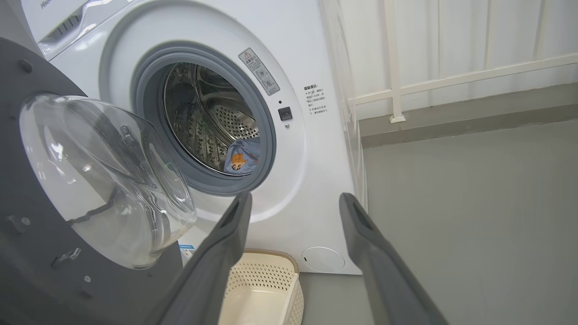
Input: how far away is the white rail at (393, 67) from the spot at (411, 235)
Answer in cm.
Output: They're about 70.9 cm apart.
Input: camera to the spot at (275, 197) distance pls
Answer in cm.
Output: Somewhere near 48.0 cm.
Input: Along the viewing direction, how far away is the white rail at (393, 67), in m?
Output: The camera is 0.948 m from the white rail at (393, 67).
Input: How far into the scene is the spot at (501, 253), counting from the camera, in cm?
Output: Estimated at 48.4 cm.
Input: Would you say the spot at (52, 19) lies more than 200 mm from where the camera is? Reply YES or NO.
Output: YES
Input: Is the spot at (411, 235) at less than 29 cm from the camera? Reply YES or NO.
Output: NO
